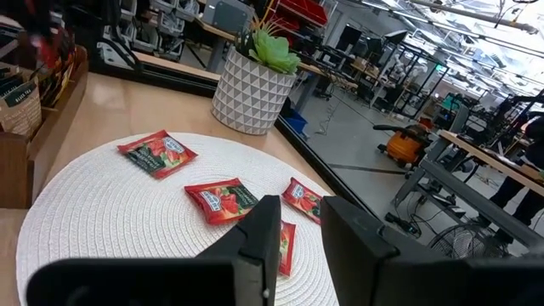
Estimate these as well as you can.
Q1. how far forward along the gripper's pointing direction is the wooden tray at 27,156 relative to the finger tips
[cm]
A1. Approx. 8.6 centimetres.

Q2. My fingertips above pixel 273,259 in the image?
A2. Yes.

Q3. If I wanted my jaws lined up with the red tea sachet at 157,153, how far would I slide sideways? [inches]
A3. Best guess: 6.0 inches to the left.

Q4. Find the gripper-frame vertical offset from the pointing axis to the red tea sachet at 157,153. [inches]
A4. Move 2.4 inches down.

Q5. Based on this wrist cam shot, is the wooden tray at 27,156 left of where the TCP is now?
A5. Yes

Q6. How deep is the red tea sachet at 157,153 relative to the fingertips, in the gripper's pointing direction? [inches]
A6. 8.5 inches from the fingertips.

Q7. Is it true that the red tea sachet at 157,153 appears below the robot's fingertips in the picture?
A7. No.

